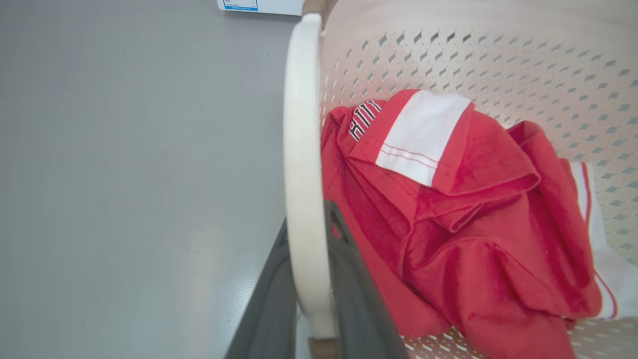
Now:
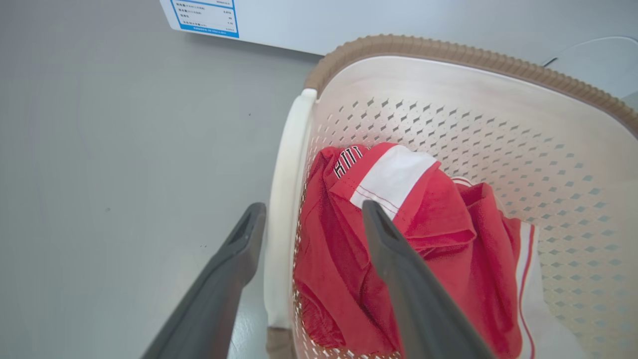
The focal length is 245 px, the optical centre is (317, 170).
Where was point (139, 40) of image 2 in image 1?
[106, 27]
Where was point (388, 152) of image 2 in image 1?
[412, 99]
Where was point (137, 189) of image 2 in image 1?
[132, 190]
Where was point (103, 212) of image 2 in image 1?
[100, 221]
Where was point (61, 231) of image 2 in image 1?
[59, 249]
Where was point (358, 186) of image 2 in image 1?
[382, 144]
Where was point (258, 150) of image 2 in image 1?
[258, 127]
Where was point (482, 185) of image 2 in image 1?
[524, 124]
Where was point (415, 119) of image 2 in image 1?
[438, 56]
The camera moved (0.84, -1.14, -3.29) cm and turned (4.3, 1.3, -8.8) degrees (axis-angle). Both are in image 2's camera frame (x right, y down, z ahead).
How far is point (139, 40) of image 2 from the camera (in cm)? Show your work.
Match in image 1: (106, 27)
Lens distortion: too large to triangulate
Depth ≈ 32.1 cm
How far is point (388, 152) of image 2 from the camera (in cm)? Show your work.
Match in image 1: (412, 99)
Lens distortion: small
Without the rotation = (412, 99) rotated by (-4.3, -1.3, 8.8) degrees = (412, 133)
Parallax in x = 412 − 388 = 24 px
Pixels from centre = 412 − 317 = 95 px
Depth = (focal length × move right − pixels from centre × move ahead) / parallax = (245 × 0.84 − 95 × (-3.29)) / 24 = (205.8 − (-312.55)) / 24 = 518.35 / 24 = 21.6 cm
